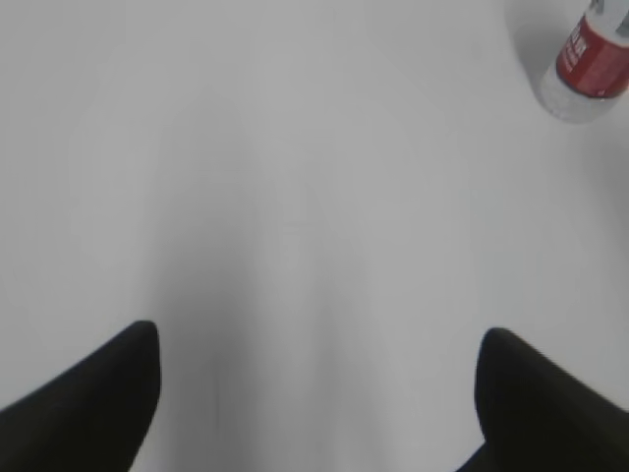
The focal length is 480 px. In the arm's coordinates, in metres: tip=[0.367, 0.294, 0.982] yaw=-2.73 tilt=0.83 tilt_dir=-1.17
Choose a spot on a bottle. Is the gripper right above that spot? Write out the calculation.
Bottle: at (590, 64)
Spot straight below the gripper: (315, 425)
Error right in the picture: about 0.204 m
Error up in the picture: about 0.249 m
Picture right, in the arm's axes = (cos(yaw), sin(yaw)) = (cos(-2.73), sin(-2.73)) = (-0.916, -0.400)
Picture up, in the arm's axes = (-sin(yaw), cos(yaw)) = (0.400, -0.916)
Move = error right * picture right + error up * picture up = 0.204 * (-0.916, -0.400) + 0.249 * (0.400, -0.916) = (-0.087, -0.310) m
New position = tip + move = (0.367, 0.294) + (-0.087, -0.310) = (0.280, -0.016) m
Length of the move = sqrt((-0.087)^2 + (-0.310)^2) = 0.322 m
Lined up (within 0.02 m)? 0.322 >= 0.02, so no
